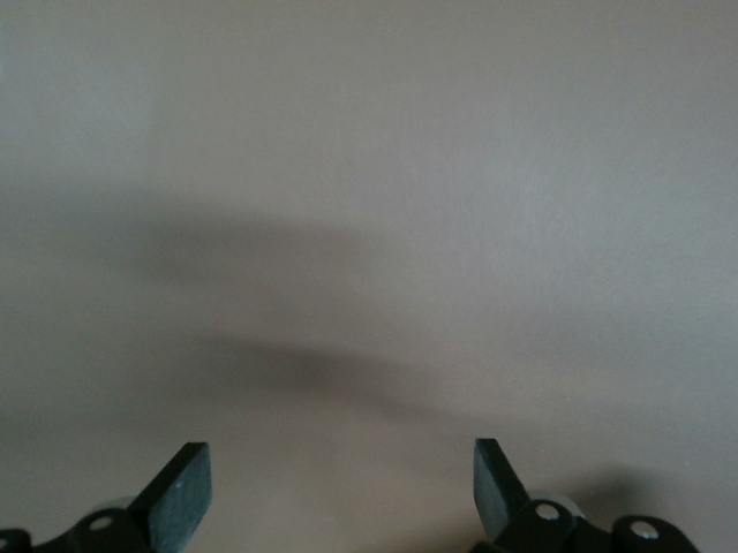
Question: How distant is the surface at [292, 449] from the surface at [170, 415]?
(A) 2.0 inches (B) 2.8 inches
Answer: B

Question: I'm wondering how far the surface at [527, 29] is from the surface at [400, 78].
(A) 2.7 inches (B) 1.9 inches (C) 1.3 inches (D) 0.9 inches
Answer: A

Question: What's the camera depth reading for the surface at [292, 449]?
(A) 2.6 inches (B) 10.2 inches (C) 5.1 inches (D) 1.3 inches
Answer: B

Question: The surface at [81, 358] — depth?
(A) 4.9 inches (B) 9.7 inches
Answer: B

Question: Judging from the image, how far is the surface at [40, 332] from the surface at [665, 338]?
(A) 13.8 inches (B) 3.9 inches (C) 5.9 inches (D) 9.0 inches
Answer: A

